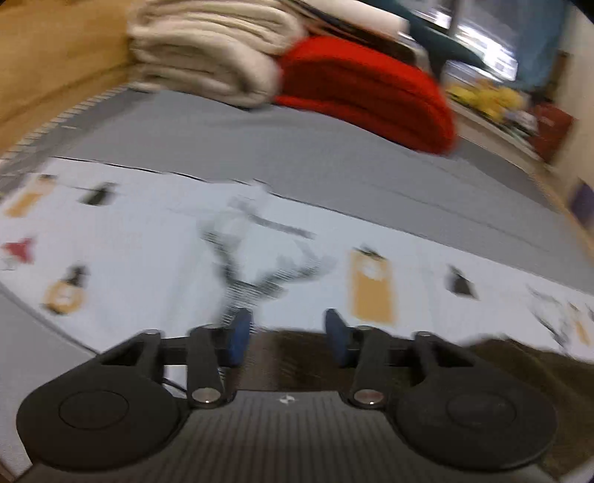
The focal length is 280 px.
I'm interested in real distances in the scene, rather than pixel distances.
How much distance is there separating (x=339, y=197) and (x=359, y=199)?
0.038 metres

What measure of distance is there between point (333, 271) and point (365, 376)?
273 mm

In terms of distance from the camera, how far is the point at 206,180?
0.420 metres

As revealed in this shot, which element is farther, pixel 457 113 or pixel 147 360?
pixel 457 113

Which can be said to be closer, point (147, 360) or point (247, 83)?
point (147, 360)

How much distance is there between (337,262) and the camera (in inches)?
13.91

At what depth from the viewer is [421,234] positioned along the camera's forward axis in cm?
43.5

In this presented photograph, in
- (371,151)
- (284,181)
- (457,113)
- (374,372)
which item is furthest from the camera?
(457,113)

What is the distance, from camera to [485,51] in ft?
4.213

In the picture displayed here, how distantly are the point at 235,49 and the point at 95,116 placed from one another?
17.44 inches

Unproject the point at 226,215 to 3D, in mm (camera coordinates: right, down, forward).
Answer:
(-83, -46, 363)

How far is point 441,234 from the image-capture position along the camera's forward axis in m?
0.450

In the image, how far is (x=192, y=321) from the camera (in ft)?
0.815

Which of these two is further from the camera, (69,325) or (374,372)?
(69,325)

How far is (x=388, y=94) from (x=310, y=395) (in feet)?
2.623

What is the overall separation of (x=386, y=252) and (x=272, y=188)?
203 millimetres

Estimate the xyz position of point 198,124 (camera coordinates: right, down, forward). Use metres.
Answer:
(-0.215, -0.295, 0.583)

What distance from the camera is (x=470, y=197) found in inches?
23.50

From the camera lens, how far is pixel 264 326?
0.268 metres

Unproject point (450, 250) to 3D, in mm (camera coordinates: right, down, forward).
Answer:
(277, 2, 421)

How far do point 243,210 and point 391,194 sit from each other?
0.299 metres

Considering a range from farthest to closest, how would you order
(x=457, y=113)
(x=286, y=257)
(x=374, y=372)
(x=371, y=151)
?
(x=457, y=113) > (x=371, y=151) > (x=286, y=257) > (x=374, y=372)

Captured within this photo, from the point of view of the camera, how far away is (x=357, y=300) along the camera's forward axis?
31.5cm
